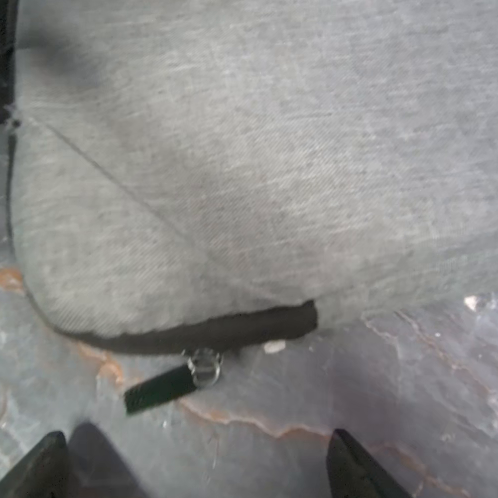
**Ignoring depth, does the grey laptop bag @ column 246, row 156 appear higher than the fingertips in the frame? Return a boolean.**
true

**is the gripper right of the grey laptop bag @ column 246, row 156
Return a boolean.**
false

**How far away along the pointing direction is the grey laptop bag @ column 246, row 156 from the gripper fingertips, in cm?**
3.8

